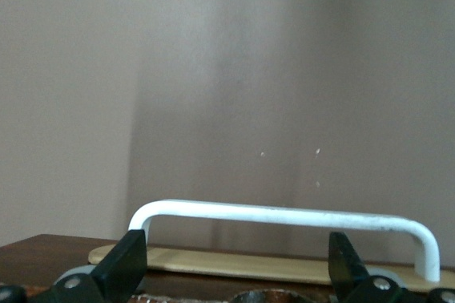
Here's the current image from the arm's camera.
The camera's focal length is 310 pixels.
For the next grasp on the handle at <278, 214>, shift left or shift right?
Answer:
right
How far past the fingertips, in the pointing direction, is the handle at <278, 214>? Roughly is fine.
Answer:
roughly 2 cm
